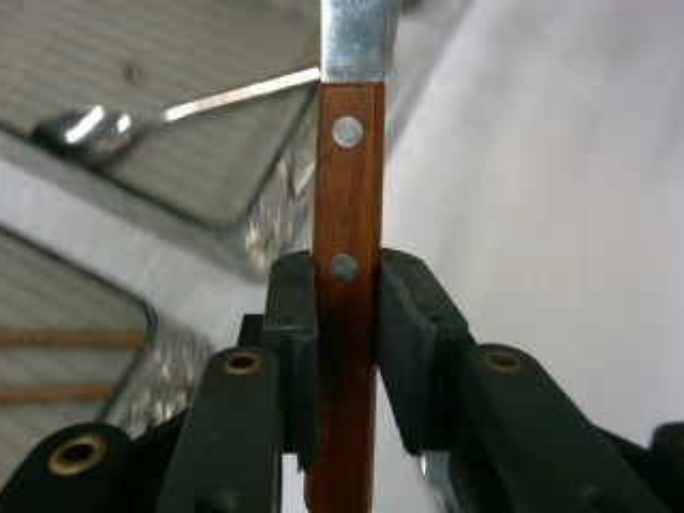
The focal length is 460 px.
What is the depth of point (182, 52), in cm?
26.5
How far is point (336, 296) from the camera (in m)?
0.088
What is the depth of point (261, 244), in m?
0.225
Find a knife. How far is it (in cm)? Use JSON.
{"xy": [347, 214], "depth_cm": 8.2}
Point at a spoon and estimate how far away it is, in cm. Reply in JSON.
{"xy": [92, 127], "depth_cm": 25.3}
